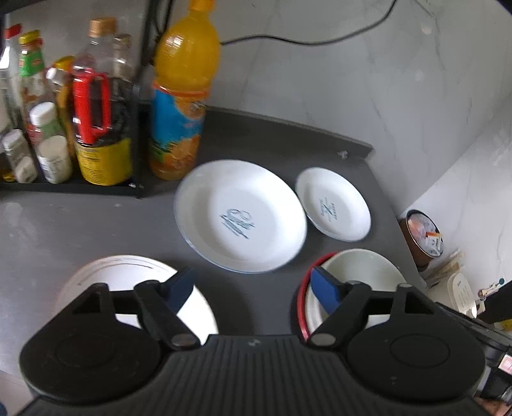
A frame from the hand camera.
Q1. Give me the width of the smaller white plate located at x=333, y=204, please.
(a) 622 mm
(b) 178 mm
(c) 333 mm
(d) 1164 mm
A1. b

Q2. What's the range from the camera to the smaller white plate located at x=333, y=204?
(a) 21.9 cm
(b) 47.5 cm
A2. b

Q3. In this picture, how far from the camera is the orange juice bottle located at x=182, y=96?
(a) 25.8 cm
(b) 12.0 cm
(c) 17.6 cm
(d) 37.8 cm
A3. a

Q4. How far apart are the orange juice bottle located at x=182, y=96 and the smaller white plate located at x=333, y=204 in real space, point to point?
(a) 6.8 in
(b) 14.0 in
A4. b

